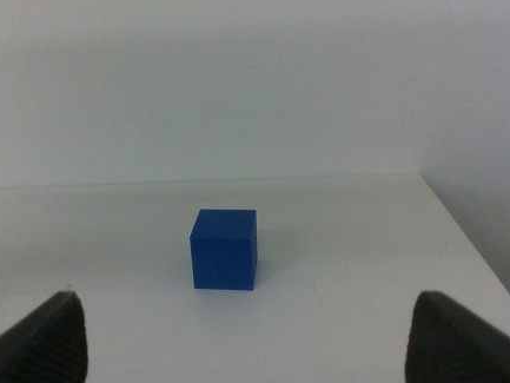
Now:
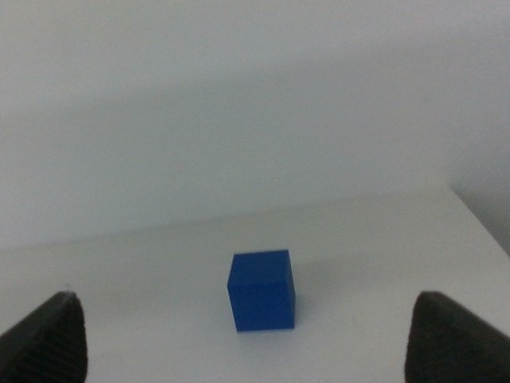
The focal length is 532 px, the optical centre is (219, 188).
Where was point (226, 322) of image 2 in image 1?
[185, 276]
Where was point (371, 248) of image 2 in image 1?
[337, 221]
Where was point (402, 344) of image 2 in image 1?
[359, 311]
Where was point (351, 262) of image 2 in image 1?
[316, 232]
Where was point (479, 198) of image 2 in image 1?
[447, 188]
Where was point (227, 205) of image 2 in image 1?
[198, 171]
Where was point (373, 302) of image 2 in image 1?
[335, 270]
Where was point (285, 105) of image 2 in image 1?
[266, 73]
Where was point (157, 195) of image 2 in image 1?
[126, 153]
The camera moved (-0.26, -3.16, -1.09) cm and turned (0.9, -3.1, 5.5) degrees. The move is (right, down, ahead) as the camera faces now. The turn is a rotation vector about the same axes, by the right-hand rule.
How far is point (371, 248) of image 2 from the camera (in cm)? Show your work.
Same point in image 1: (337, 221)
Lens distortion: small
Without the rotation = (337, 221) rotated by (-0.9, 3.1, -5.5) degrees = (371, 217)
Parallax in y = 217 − 248 = -31 px
Pixels from centre = 217 − 188 = 29 px
Depth = (focal length × move down − pixels from centre × move ahead) ÷ parallax = (532 × (-3.16) − 29 × (-1.09)) ÷ (-31) = (-1681.12 − (-31.61)) ÷ (-31) = -1649.51 ÷ (-31) = 53.2 cm
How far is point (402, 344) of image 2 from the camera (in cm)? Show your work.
Same point in image 1: (359, 311)
Lens distortion: small
Without the rotation = (359, 311) rotated by (-0.9, 3.1, -5.5) degrees = (403, 306)
Parallax in y = 306 − 344 = -38 px
Pixels from centre = 306 − 188 = 118 px
Depth = (focal length × move down − pixels from centre × move ahead) ÷ parallax = (532 × (-3.16) − 118 × (-1.09)) ÷ (-38) = (-1681.12 − (-128.62)) ÷ (-38) = -1552.5 ÷ (-38) = 40.9 cm
